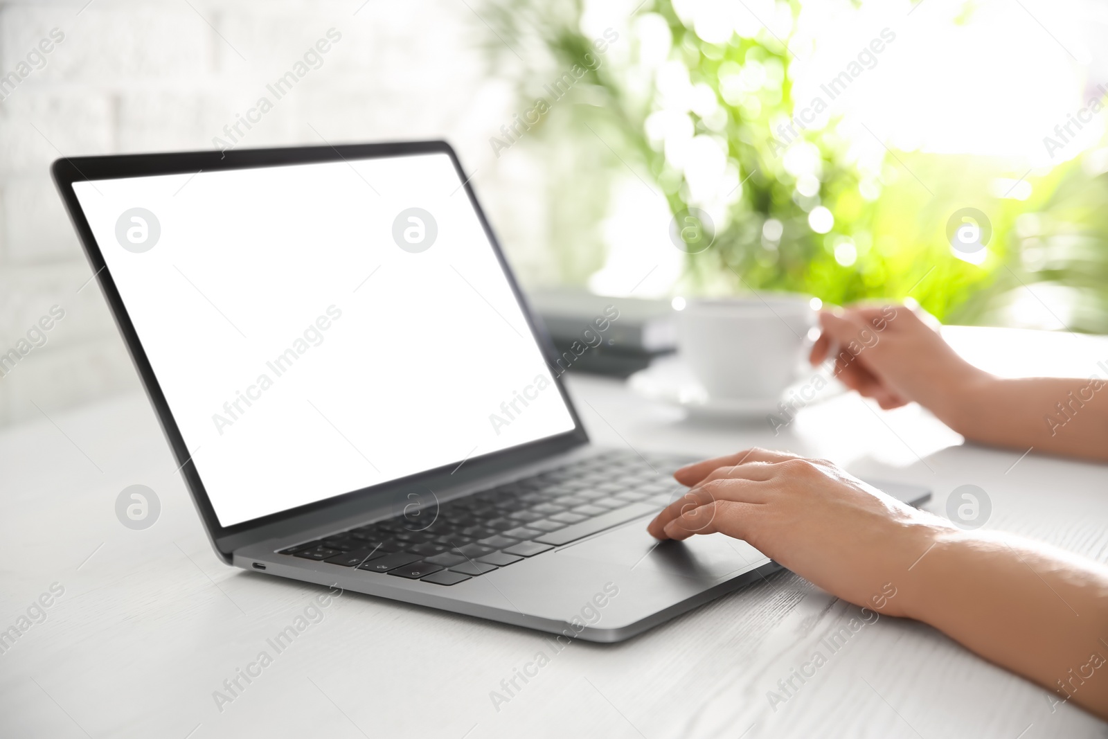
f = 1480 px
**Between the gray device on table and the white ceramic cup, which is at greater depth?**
the white ceramic cup

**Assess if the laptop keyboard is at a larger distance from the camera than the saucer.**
no

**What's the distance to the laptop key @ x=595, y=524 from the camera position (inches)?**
around 30.1 inches

